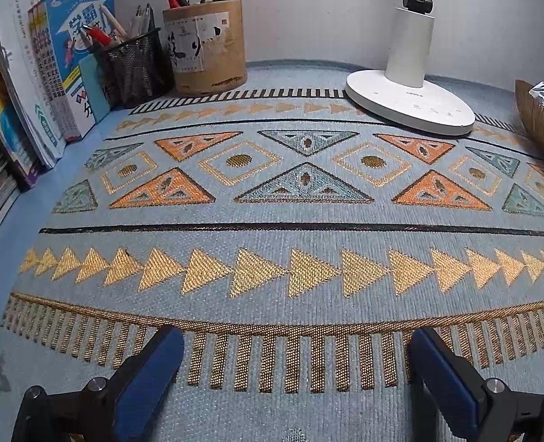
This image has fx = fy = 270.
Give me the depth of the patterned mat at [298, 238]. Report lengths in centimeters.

The depth is 14.6 cm.

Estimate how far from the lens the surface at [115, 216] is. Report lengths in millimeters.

Its depth is about 170 mm.

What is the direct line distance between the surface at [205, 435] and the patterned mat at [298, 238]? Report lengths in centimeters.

approx 10.9 cm

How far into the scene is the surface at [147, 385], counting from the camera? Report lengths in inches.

About 2.9 in from the camera.

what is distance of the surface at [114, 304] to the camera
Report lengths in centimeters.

12.4 cm, roughly.

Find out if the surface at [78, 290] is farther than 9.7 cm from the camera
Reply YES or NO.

YES

